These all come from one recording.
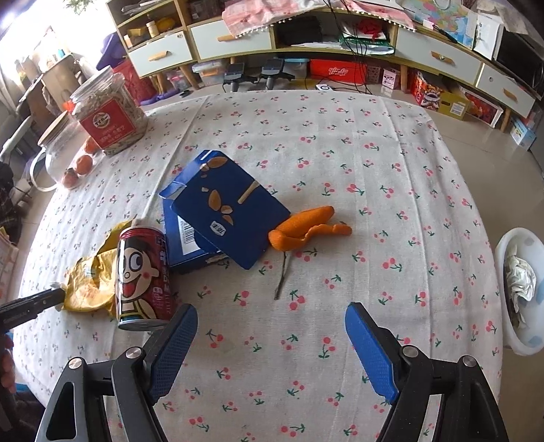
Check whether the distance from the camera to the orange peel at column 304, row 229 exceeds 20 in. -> no
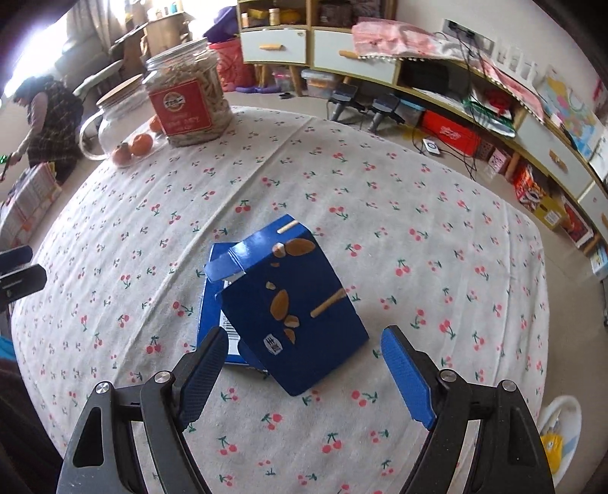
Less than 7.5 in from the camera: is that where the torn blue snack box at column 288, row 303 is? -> yes
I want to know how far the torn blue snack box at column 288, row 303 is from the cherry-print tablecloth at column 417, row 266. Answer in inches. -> 4.9 in
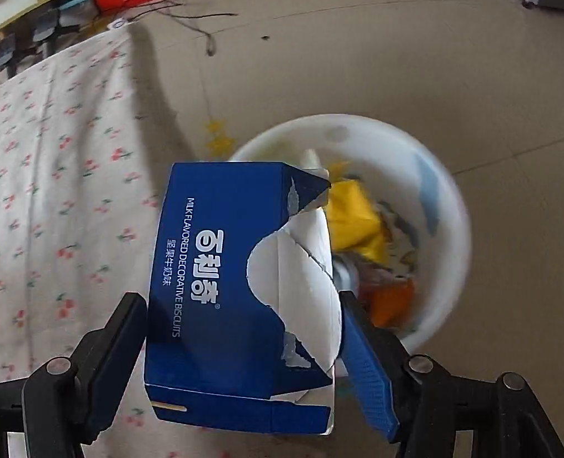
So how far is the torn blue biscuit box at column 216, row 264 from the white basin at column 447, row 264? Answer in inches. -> 6.8 in
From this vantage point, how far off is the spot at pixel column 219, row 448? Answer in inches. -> 6.5 in
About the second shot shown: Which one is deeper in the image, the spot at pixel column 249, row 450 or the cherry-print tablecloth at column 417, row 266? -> the cherry-print tablecloth at column 417, row 266
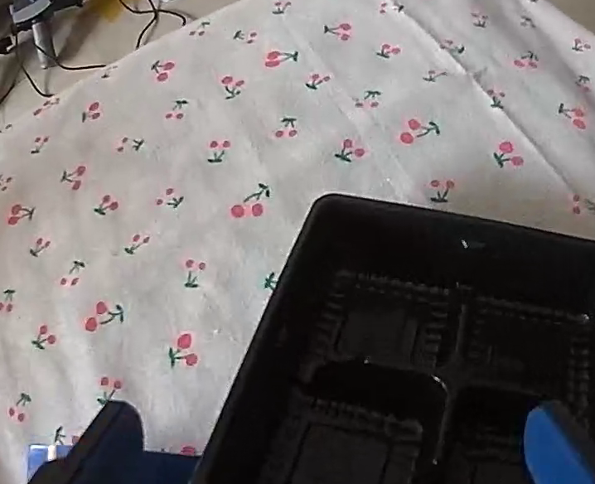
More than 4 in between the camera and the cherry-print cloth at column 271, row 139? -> yes
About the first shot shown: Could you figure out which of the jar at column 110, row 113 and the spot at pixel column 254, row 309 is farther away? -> the jar at column 110, row 113
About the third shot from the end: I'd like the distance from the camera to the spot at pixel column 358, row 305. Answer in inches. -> 7.0 in
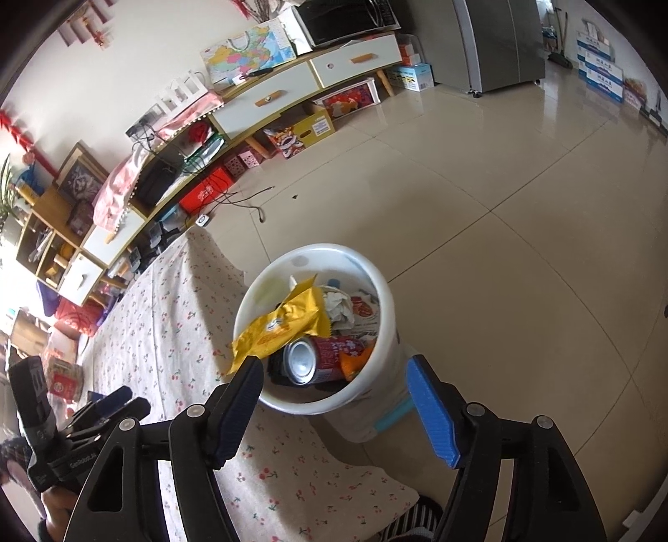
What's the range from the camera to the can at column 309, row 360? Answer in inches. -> 9.7 in
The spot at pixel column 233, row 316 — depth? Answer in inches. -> 15.3 in
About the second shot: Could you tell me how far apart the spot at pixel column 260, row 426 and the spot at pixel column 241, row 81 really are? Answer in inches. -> 59.2 in
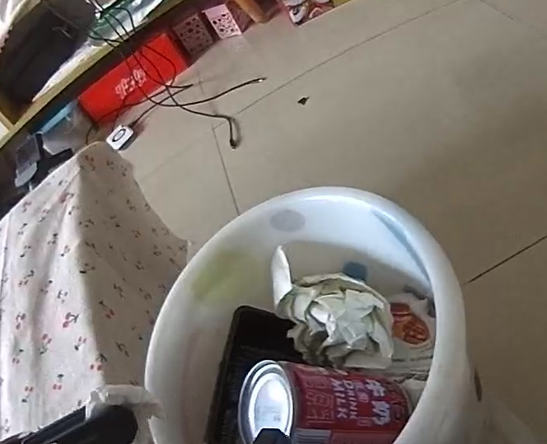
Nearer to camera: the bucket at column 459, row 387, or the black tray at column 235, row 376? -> the bucket
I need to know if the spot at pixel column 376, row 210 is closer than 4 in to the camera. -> no
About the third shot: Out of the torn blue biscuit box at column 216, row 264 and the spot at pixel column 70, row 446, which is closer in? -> the spot at pixel column 70, row 446
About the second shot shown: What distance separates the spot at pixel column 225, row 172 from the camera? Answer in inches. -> 9.3 in
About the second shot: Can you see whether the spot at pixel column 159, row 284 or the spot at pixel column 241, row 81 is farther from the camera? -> the spot at pixel column 241, row 81
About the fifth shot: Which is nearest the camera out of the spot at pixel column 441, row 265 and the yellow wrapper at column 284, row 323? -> the yellow wrapper at column 284, row 323
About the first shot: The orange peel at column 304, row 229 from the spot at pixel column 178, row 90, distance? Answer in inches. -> 53.7 in
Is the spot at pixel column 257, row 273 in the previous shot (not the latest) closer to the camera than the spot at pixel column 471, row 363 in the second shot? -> no
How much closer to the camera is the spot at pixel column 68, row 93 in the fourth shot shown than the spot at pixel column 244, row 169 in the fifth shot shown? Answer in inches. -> 34.0 in
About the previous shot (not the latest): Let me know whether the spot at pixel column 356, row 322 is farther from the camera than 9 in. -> yes
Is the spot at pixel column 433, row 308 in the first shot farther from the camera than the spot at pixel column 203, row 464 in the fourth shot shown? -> yes
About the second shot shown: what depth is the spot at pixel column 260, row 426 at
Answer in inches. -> 5.4 in
